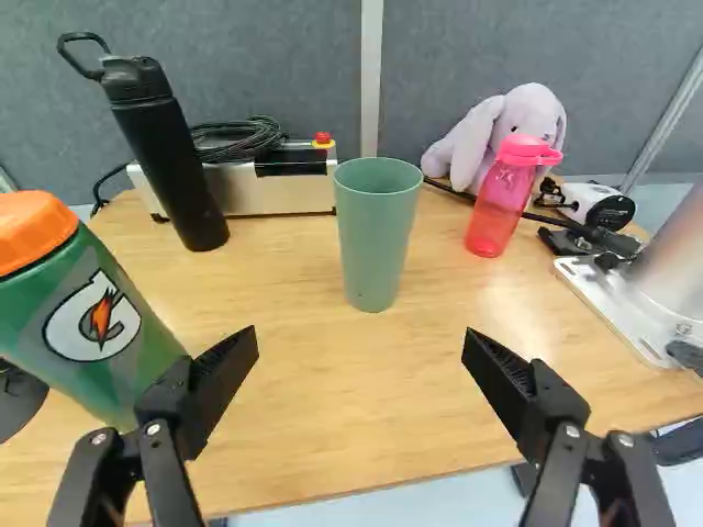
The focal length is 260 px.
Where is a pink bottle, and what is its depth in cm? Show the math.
Position in the image: (505, 202)
Endpoints: (483, 181), (525, 207)
Apparent size = √((525 − 483)² + (207 − 181)²) = 49 px
Actual size ≈ 6.9 cm
Distance = focal length × actual size / apparent size = 260 × 6.9 / 49 = 36.6 cm
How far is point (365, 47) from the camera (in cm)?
53.6
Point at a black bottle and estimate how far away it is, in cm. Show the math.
Position in the image: (166, 165)
Endpoints: (131, 147), (182, 114)
Apparent size = √((182 − 131)² + (147 − 114)²) = 61 px
Actual size ≈ 7.7 cm
Distance = focal length × actual size / apparent size = 260 × 7.7 / 61 = 32.8 cm
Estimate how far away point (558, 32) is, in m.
0.555
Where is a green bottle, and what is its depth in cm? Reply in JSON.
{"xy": [81, 320], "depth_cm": 14.8}
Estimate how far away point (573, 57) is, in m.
0.591
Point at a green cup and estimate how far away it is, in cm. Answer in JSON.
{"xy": [377, 237], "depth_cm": 25.8}
